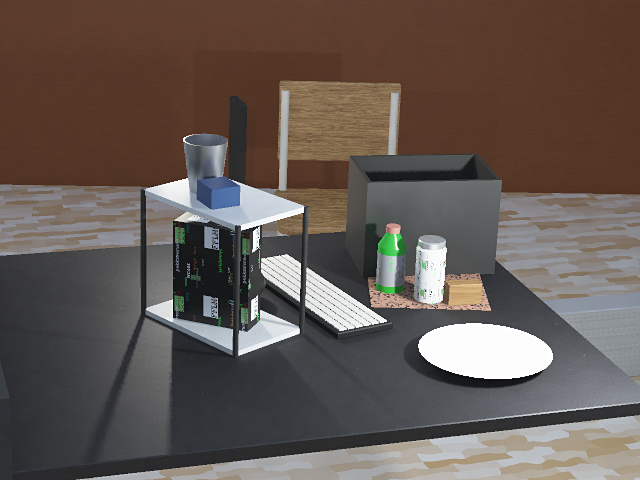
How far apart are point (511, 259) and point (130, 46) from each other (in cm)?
189.9

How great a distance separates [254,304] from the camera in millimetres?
2989

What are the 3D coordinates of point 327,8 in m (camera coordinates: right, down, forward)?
(0.033, -1.004, 6.522)

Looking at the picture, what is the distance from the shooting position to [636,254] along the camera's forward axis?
615.7 cm

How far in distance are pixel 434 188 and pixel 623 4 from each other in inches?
142.90

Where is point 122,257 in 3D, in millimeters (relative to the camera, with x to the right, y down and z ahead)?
(-442, 39, 3368)

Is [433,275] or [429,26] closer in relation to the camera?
[433,275]

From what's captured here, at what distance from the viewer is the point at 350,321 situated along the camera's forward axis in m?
3.030

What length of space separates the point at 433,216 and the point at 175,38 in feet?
11.342

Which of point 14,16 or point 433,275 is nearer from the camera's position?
point 433,275

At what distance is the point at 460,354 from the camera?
2.930m

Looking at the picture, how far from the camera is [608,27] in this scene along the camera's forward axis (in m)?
6.631

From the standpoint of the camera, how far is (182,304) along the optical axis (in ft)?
9.880

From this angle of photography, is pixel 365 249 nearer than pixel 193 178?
No

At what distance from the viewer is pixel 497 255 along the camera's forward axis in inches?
239.57

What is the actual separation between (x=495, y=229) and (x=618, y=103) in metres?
3.613

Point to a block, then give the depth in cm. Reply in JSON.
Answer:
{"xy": [463, 292], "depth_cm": 316.3}

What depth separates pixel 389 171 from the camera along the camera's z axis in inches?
135.18
